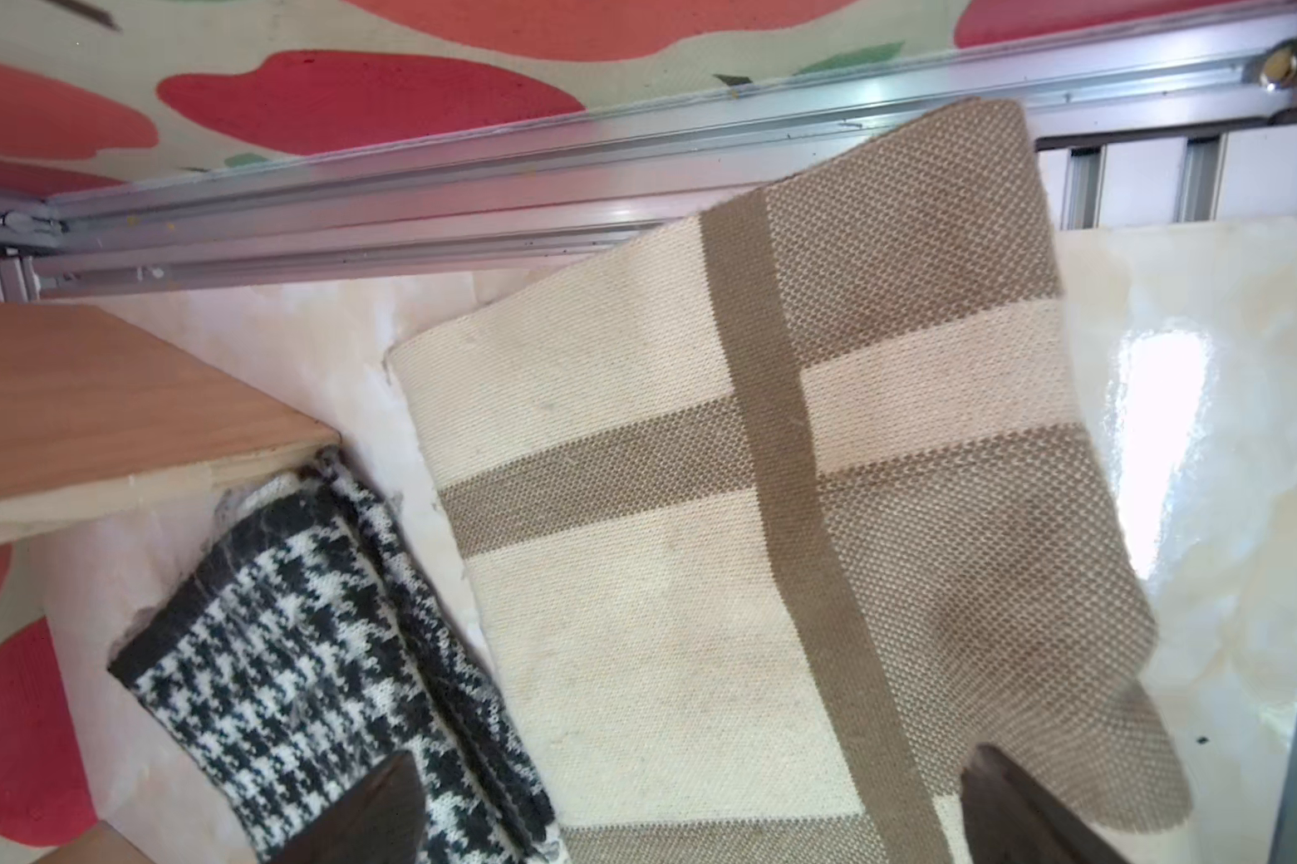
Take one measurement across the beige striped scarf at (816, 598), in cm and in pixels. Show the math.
Real size ≈ 22.8 cm
Opposite edges: (510, 707), (1112, 494)
Size in the image = √((1112 - 510)² + (707 - 494)²) = 639 px
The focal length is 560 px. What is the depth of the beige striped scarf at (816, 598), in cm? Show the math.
Depth = focal length · real size / size in the image = 560 · 22.8 / 639 = 20.0 cm
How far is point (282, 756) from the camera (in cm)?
27.8
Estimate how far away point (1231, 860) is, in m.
0.181
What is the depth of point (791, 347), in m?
0.175
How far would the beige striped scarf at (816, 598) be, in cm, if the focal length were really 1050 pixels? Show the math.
Depth = focal length · real size / size in the image = 1050 · 22.8 / 639 = 37.5 cm
